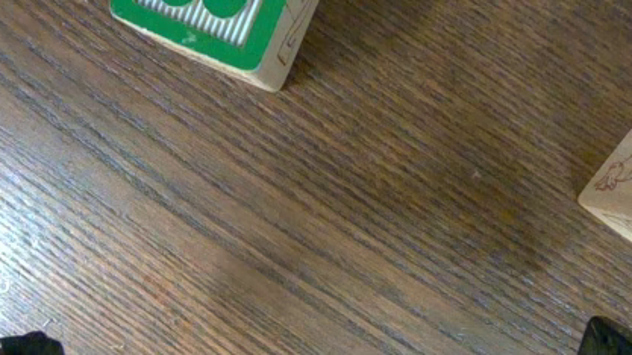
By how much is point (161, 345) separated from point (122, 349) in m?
0.011

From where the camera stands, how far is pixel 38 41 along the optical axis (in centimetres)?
12.1

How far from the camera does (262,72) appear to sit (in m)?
0.092

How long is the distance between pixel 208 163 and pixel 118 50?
0.035 meters

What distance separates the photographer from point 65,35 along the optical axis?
0.121 metres

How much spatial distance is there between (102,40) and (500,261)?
0.110 metres

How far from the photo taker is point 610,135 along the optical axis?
0.112 metres

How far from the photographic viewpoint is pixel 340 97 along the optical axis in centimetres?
11.6

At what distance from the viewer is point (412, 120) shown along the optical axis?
115mm

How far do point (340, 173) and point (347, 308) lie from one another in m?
0.033

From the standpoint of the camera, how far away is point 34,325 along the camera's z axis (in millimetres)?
125

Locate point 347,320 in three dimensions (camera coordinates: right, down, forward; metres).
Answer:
(0.008, 0.035, 0.119)

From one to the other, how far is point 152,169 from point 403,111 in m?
0.062

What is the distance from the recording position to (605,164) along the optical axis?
0.366ft

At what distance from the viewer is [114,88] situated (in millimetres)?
120

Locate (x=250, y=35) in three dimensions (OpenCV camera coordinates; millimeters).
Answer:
(-11, -25, 87)

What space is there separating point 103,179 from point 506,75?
0.328ft

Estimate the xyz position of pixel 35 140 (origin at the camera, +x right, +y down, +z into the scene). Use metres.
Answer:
(-0.071, -0.009, 0.123)
